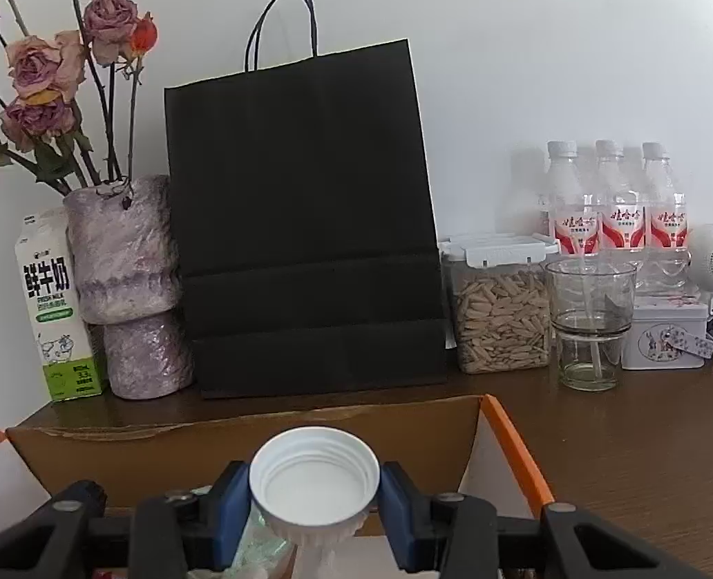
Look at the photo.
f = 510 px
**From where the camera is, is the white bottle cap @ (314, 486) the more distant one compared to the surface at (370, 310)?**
No

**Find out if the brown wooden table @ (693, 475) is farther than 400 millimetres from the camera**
No

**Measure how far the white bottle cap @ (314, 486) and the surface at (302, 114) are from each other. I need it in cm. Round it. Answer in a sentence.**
As the crow flies, the white bottle cap @ (314, 486) to the surface at (302, 114) is 41 centimetres.

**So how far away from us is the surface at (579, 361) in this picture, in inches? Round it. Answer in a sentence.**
Seen from the camera, the surface at (579, 361) lies at a depth of 17 inches.

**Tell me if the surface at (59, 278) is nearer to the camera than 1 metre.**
Yes

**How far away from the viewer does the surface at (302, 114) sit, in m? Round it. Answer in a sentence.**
The camera sees the surface at (302, 114) at a depth of 0.47 metres.

